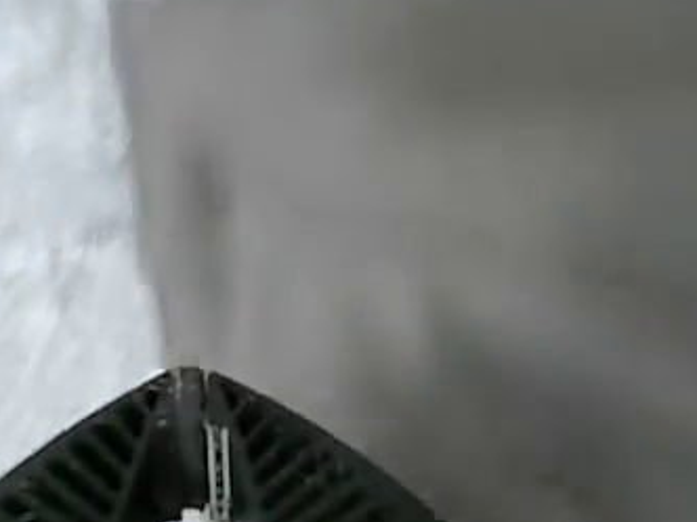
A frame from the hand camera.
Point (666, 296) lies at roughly 20.5 centimetres from the camera.
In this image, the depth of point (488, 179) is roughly 19.9 centimetres.
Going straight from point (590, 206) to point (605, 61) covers 3.0 centimetres.
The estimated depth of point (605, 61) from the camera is 19.0 centimetres.
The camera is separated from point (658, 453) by 21.7 centimetres.
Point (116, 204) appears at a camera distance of 19.7 centimetres.
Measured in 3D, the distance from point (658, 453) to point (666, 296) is 3.6 centimetres.
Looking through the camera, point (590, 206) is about 20.3 centimetres away.
